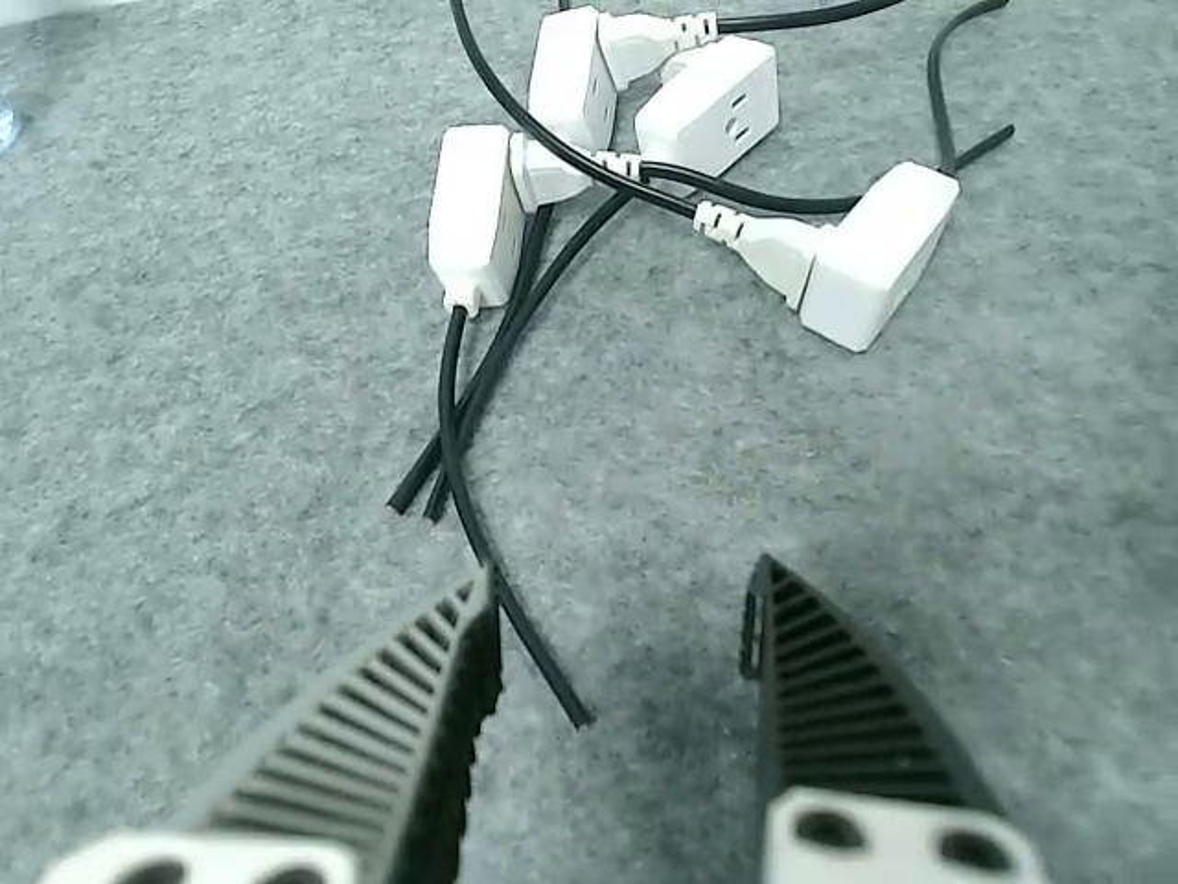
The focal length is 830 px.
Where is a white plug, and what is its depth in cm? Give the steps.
Pixel: (475, 212)
Opposite edges: (469, 310), (484, 126)
Size in pixels = √((484 - 469)² + (310 - 126)²) = 185 px
Physical size ≈ 5.7 cm
Distance = focal length · physical size / size in pixels = 830 · 5.7 / 185 = 25.6 cm
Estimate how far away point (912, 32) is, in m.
0.307
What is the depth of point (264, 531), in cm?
22.3
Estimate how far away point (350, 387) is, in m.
0.247
